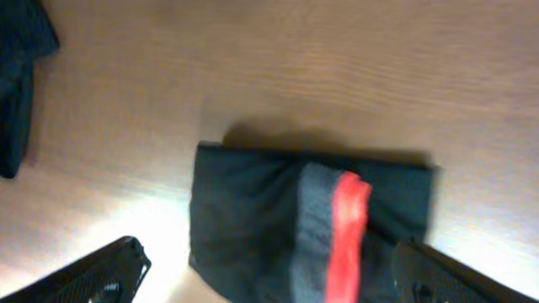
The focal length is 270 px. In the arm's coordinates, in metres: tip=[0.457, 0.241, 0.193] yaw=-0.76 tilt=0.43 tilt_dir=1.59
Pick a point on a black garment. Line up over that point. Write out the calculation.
Black garment: at (244, 200)
Going straight down, the gripper lands at: (323, 167)
Gap right in the image ~ -0.076 m
Gap up in the image ~ -0.038 m
Image right, in the arm's axes = (cos(yaw), sin(yaw)) = (cos(-0.76), sin(-0.76)) = (0.725, -0.689)
Image up, in the arm's axes = (-sin(yaw), cos(yaw)) = (0.689, 0.725)
Move = gap right * image right + gap up * image up = -0.076 * (0.725, -0.689) + (-0.038) * (0.689, 0.725) = (-0.081, 0.025) m
Goal = tip + move = (0.457, 0.241) + (-0.081, 0.025) = (0.376, 0.266) m
Distance to move = sqrt((-0.081)**2 + 0.025**2) = 0.085 m
Lined up before the move (within 0.02 m)? 0.085 >= 0.02, so no
